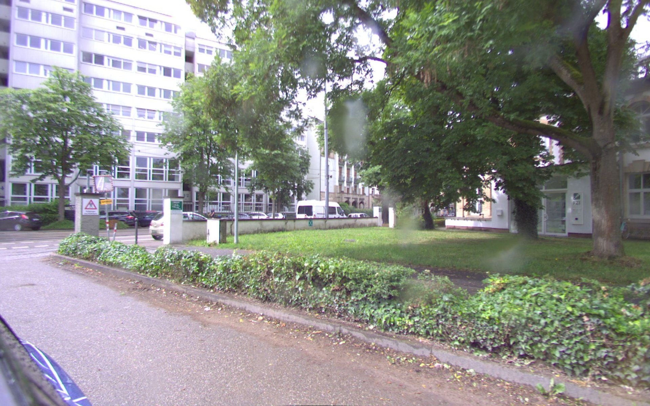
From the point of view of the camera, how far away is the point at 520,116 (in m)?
7.82

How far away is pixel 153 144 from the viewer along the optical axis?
41751 millimetres

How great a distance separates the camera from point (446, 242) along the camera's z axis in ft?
41.8

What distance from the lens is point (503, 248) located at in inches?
384

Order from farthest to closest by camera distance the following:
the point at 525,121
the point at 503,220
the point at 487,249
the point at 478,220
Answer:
the point at 478,220 → the point at 503,220 → the point at 487,249 → the point at 525,121

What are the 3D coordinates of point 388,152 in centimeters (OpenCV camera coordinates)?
(271, -190, 1345)

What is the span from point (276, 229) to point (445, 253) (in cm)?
1093

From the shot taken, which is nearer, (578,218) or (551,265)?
(551,265)

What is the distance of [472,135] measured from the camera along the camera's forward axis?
11.6 metres

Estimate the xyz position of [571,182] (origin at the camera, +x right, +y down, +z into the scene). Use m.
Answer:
(13.12, -0.97, 17.59)

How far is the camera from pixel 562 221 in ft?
65.2

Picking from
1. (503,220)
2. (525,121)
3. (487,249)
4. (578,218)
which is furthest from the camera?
(503,220)

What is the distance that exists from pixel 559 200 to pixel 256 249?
61.2ft

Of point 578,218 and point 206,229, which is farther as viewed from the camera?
point 578,218

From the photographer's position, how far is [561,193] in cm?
1987

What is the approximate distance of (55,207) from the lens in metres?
31.6

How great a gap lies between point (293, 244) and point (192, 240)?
188 inches

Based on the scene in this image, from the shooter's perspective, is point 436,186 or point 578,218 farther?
point 578,218

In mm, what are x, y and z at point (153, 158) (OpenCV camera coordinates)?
(-20567, -5209, 41787)

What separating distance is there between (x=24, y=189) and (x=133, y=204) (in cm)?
1110

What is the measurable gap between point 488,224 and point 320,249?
16578 mm

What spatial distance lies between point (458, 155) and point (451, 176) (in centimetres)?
70

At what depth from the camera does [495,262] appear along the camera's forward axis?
727cm
